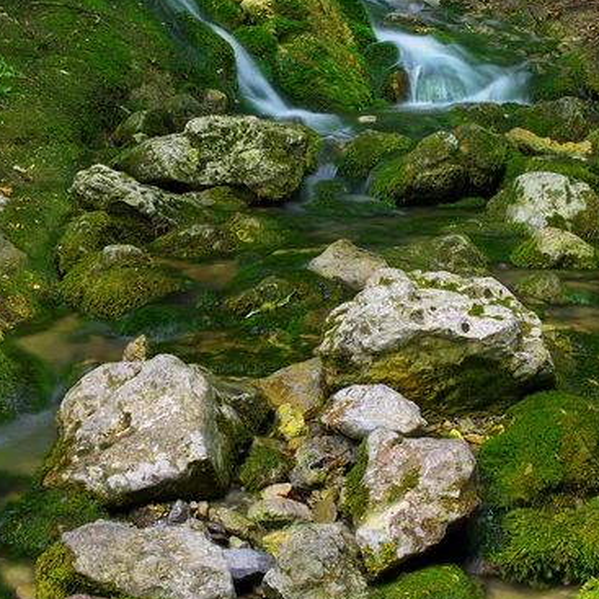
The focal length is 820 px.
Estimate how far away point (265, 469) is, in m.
4.059
